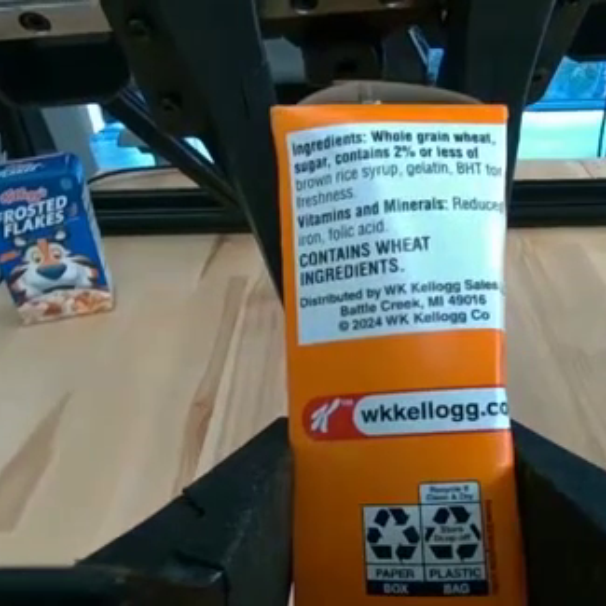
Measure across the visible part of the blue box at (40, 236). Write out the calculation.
Real size ≈ 12.7 cm
Edges: (21, 160), (61, 317)
Size in the image = sqrt((61 - 21)^2 + (317 - 160)^2) = 162 px
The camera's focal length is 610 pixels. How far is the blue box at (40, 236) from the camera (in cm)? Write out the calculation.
Distance from the camera = focal length * real size / size in the image = 610 * 12.7 / 162 = 47.8 cm
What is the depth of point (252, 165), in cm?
11.6
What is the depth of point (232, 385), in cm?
42.9
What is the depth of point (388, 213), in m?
0.091
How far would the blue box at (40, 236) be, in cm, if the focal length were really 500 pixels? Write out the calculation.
Distance from the camera = focal length * real size / size in the image = 500 * 12.7 / 162 = 39.2 cm
